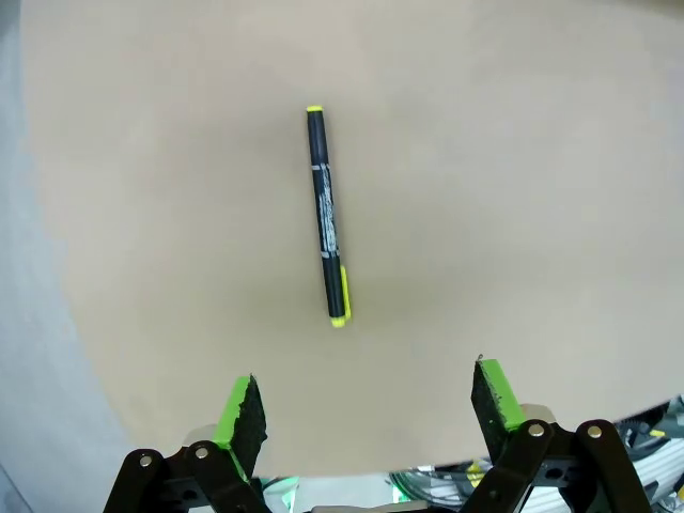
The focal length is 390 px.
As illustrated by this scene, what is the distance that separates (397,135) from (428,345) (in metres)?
0.141

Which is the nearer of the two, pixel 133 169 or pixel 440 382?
pixel 133 169

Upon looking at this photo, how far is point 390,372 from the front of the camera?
265mm

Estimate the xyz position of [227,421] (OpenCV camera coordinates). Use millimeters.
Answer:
(-35, 50, 109)

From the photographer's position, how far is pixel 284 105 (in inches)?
8.53

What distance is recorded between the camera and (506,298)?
244mm

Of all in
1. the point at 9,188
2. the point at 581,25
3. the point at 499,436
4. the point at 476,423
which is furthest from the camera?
the point at 9,188

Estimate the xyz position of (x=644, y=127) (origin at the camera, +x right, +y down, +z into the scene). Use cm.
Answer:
(21.6, -9.4, 20.2)

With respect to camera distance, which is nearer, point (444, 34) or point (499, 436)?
point (499, 436)

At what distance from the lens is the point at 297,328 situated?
25.8cm

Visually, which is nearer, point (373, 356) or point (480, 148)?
point (480, 148)

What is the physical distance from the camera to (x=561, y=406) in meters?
0.270

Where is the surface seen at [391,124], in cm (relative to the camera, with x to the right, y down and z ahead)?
(3.0, -7.9, 21.7)

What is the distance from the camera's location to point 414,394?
10.63 inches

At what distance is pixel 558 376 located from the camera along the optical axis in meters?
0.261

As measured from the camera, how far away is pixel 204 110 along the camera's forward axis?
219 mm

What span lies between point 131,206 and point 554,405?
0.358 metres

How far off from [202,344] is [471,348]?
194mm

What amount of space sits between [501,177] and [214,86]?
18.7cm

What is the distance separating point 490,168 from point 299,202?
0.390 feet

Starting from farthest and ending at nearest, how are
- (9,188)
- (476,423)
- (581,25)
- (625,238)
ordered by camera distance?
(9,188)
(476,423)
(625,238)
(581,25)

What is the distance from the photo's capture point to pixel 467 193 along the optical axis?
22.6 cm

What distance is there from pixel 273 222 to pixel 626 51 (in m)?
0.276
